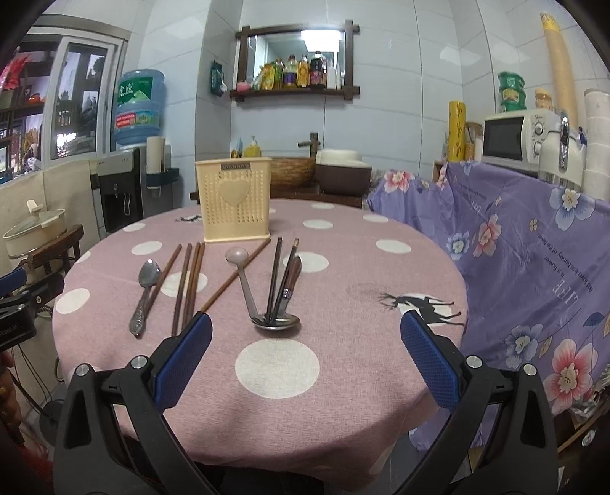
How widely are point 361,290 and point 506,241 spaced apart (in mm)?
593

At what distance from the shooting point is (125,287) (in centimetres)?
26.0

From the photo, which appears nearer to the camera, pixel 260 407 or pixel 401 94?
pixel 260 407

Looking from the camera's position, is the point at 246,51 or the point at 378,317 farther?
the point at 246,51

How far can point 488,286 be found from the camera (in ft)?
1.887

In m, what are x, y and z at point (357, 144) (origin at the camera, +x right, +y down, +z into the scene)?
(0.304, -0.591, 1.260)

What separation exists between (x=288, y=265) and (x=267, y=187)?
0.164m

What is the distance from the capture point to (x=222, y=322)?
226 millimetres

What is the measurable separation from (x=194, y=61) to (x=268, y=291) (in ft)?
4.043

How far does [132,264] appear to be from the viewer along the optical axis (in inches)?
12.80

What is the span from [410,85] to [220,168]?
1329mm

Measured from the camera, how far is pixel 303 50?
107.2 cm

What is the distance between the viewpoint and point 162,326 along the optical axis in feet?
0.675

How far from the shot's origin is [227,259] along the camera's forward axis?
1.142 ft

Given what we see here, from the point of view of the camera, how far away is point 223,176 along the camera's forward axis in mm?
386

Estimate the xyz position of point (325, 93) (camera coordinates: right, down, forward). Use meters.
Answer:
(0.111, -0.876, 1.145)

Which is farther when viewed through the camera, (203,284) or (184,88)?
(184,88)
